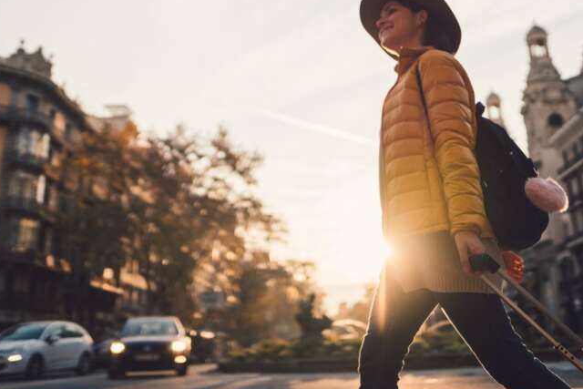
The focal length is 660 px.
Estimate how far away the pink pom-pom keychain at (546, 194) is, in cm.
251.8
